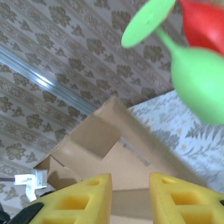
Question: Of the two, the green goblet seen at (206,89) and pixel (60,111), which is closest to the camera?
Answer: the green goblet seen at (206,89)

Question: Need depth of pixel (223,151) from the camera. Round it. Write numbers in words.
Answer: thirty-eight centimetres

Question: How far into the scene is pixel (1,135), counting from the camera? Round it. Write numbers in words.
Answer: seventy-three centimetres

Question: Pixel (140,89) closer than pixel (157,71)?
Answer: no

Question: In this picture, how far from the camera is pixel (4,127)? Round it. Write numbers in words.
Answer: seventy-five centimetres

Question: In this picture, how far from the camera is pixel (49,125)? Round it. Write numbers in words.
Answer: eighty-five centimetres

